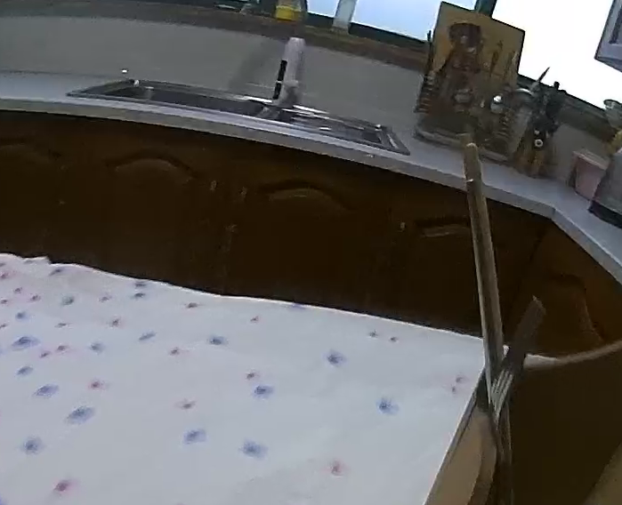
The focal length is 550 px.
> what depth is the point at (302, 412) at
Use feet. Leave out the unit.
1.2
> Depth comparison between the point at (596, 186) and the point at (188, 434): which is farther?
point at (596, 186)
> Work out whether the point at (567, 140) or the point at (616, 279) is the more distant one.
point at (567, 140)
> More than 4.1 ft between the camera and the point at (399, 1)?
yes
